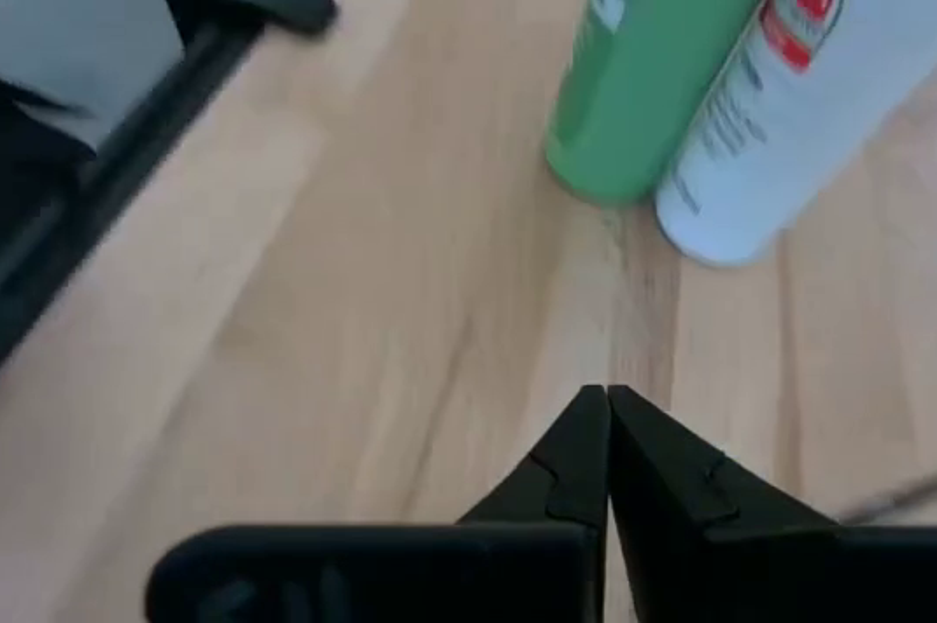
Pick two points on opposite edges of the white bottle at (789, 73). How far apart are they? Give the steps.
Actual size ≈ 4.5 cm
Opposite edges: (747, 34), (862, 141)
Size in the image = √((862 - 747)² + (141 - 34)²) = 157 px
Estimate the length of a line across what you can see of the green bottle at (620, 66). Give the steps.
Actual size ≈ 4.4 cm
Opposite edges: (577, 43), (695, 108)
Size in the image = √((695 - 577)² + (108 - 43)²) = 135 px
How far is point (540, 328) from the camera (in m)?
0.187
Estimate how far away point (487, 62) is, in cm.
24.8
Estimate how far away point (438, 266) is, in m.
0.189
